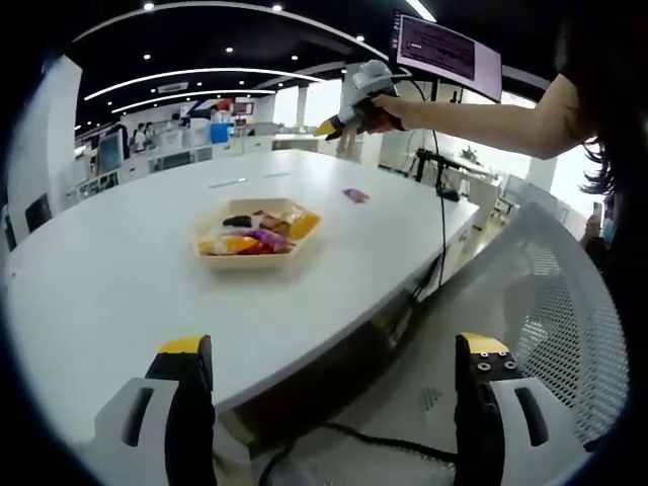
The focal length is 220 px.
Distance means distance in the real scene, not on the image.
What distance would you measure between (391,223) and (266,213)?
0.25 meters

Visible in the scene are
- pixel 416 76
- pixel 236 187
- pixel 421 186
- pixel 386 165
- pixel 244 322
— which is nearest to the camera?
pixel 244 322

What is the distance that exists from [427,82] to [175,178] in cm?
556.6

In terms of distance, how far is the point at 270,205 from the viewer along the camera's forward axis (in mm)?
393

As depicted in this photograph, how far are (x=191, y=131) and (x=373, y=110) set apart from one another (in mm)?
2522

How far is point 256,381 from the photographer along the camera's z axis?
142 mm

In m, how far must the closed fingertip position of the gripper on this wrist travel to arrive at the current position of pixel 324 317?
0.09

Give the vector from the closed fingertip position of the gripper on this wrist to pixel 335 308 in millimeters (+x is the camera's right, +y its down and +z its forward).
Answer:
(6, 17, 100)

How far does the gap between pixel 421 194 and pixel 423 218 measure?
8.79 inches

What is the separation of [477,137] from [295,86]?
23.368ft

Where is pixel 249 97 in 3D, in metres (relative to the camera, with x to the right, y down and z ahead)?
(-2.856, -5.081, 5.651)

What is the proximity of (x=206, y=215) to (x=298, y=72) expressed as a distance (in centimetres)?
664.6

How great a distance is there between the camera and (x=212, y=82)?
442.1cm

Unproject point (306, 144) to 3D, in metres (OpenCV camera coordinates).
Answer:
(-0.417, -1.595, 3.087)

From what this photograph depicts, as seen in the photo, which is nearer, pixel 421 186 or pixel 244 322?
pixel 244 322

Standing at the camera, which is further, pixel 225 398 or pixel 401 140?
pixel 401 140

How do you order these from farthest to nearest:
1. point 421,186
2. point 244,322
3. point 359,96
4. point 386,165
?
point 386,165
point 421,186
point 359,96
point 244,322

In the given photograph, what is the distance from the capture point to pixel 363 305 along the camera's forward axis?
0.23 m

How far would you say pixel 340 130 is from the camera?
0.36 m

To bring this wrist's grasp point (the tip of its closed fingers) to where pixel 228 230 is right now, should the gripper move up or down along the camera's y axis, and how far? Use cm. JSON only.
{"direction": "up", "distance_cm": 7.6}

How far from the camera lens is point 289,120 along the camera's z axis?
5.96 m

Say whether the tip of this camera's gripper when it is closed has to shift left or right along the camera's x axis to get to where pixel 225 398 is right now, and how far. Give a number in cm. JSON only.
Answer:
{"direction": "left", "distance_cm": 8.3}

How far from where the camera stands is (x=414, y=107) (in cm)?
28.9

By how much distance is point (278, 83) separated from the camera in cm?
532.5

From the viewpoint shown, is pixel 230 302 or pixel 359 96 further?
pixel 359 96

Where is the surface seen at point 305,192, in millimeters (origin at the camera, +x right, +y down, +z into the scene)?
(-72, -139, 547)

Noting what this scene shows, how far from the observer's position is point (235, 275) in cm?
25.0
